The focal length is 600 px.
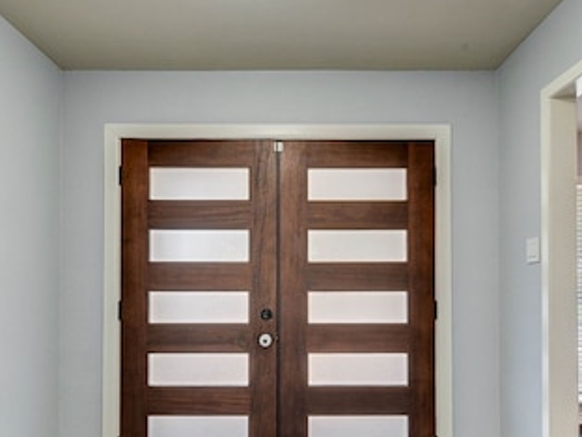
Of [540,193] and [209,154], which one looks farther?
[209,154]

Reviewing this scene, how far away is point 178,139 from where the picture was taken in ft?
12.7

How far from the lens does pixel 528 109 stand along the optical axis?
3.35 meters

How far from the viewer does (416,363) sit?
12.2ft

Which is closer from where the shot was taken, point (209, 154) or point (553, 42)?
point (553, 42)

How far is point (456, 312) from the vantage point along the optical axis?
3719 millimetres

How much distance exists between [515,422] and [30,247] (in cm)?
292

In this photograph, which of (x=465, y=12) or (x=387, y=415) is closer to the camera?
(x=465, y=12)

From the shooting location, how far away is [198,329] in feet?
12.3

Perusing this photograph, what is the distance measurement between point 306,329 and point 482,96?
6.04ft

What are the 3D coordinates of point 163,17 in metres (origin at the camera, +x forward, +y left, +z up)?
(3.12, 0.63, 0.99)

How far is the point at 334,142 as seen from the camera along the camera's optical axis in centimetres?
387

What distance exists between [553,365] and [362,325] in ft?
3.93

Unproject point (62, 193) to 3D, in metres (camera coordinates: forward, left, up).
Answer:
(3.82, 1.43, 0.15)

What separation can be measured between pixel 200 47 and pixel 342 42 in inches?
31.2

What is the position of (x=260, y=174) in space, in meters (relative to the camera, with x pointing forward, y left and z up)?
(3.83, 0.19, 0.26)

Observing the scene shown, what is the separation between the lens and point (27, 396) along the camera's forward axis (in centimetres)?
325

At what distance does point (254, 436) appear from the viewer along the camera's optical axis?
144 inches

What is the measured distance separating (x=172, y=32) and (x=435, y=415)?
2.71 m

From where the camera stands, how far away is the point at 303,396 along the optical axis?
370 cm

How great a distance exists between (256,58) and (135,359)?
1977 mm
